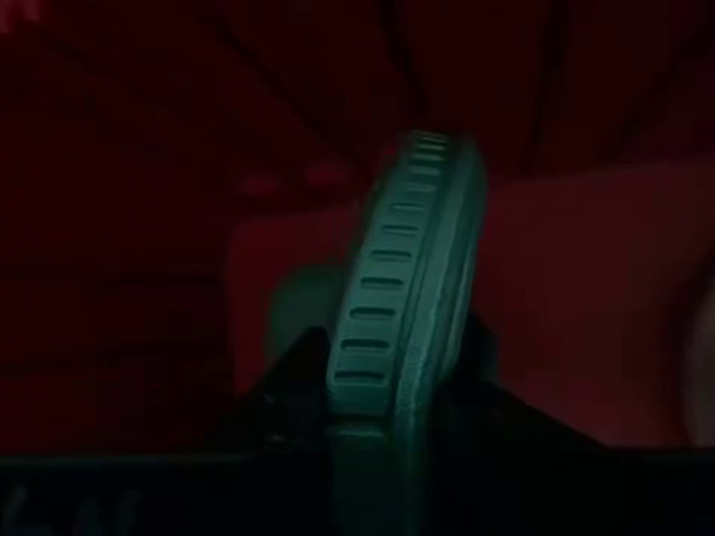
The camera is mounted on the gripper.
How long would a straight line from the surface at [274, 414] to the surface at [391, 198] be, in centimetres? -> About 4.7 centimetres
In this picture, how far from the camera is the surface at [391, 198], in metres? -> About 0.093 metres
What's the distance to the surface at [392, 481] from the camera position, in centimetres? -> About 7.6 centimetres
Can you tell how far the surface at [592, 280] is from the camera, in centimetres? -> About 22.7 centimetres
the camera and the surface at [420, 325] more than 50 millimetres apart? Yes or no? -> Yes
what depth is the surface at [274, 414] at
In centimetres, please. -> About 6.5 centimetres
